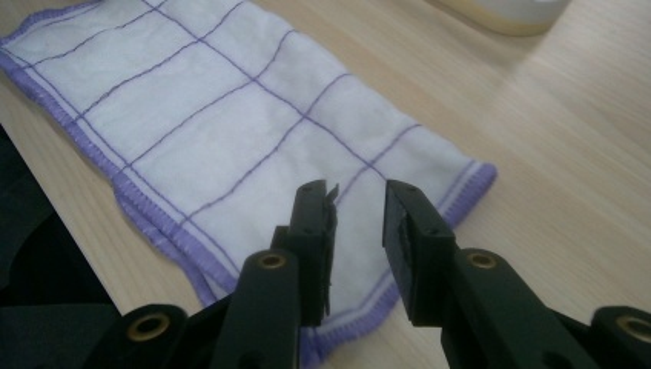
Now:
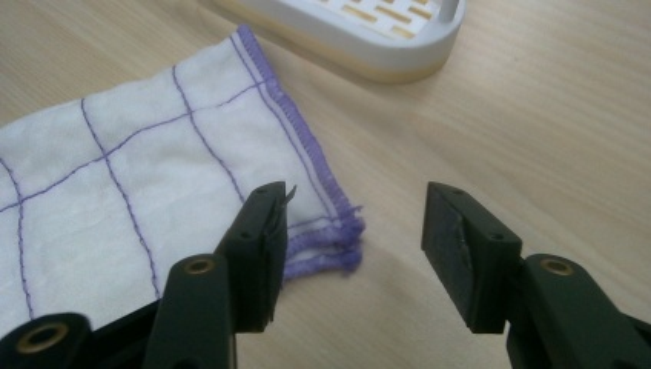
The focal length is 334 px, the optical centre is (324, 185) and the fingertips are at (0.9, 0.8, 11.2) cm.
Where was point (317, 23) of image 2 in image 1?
out of view
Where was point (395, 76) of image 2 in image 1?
[514, 26]
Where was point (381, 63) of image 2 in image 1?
[503, 12]
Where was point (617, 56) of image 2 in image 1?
out of view
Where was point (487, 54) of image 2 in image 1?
[587, 25]
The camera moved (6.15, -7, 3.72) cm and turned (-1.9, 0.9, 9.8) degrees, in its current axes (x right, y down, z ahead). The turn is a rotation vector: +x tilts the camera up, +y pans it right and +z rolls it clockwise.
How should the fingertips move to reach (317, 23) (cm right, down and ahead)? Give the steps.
In image 1: out of view, so can't triangulate
Depth ~ 16.9 cm
Right of the camera = (x - centre x) * depth / focal length = (317 - 324) * 16.9 / 334 = -0.4 cm
Down from the camera = (y - centre y) * depth / focal length = (23 - 185) * 16.9 / 334 = -8.2 cm
Offset = (right, down, depth) - fingertips = (-0.4, -8.2, 16.9) - (0.9, 0.8, 11.2) = (-1.3, -9.0, 5.7) cm
Between the fingers? no
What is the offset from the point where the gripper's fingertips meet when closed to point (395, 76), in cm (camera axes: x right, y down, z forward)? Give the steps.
In image 1: (514, 26)
Lens distortion: small
Corrected for the turn = (514, 26) rotated by (1.9, -0.9, -9.8) degrees = (480, -17)
Disparity in y = -17 - 76 = -93 px
Pixels from centre = -17 - 185 = -202 px
Depth = (focal length * move down - pixels from centre * move ahead) / disparity = (334 * (-7) - (-202) * 3.72) / (-93) = (-2338 - (-751.44)) / (-93) = -1586.56 / (-93) = 17.1 cm
Right of the camera = (x - centre x) * depth / focal length = (395 - 324) * 17.1 / 334 = 3.6 cm
Down from the camera = (y - centre y) * depth / focal length = (76 - 185) * 17.1 / 334 = -5.6 cm
Offset = (right, down, depth) - fingertips = (3.6, -5.6, 17.1) - (0.9, 0.8, 11.2) = (2.7, -6.4, 5.9) cm
Between the fingers? no
